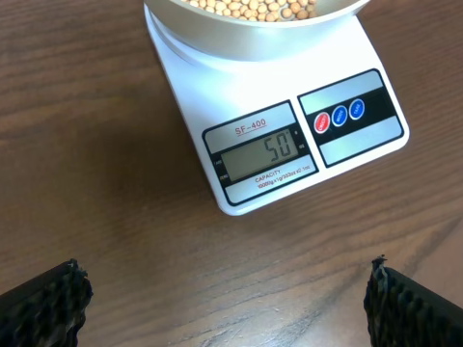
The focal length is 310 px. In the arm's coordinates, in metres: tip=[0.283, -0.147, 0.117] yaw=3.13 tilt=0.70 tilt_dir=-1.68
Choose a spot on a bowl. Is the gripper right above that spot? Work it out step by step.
Bowl: pixel (247, 24)
Where the gripper would land: (215, 265)
Gap right in the image: about 0.010 m
Gap up in the image: about 0.107 m
Image right, in the arm's axes = (cos(yaw), sin(yaw)) = (cos(3.13), sin(3.13)) = (-1.000, 0.012)
Image up, in the arm's axes = (-sin(yaw), cos(yaw)) = (-0.012, -1.000)
Move = gap right * image right + gap up * image up = 0.010 * (-1.000, 0.012) + 0.107 * (-0.012, -1.000) = (-0.011, -0.107) m
Goal = tip + move = (0.283, -0.147) + (-0.011, -0.107) = (0.272, -0.254) m
Length of the move = sqrt((-0.011)^2 + (-0.107)^2) = 0.108 m
Lined up (within 0.02 m)? 0.108 >= 0.02, so no
